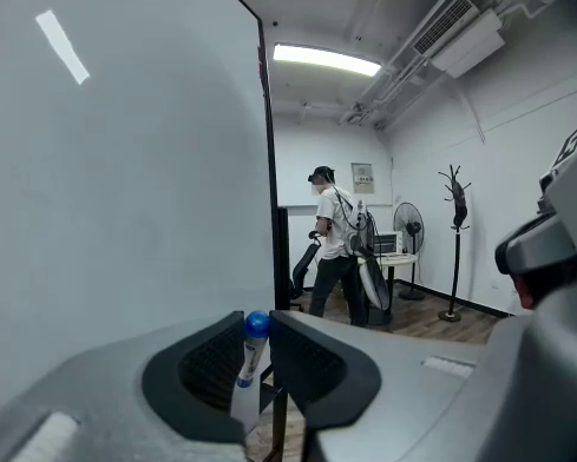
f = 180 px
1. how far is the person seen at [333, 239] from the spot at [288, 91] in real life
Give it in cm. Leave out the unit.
250
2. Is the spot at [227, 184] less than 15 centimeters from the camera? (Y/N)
N
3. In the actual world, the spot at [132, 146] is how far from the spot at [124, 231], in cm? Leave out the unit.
8
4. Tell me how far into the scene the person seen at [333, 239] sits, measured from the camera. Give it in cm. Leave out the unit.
157
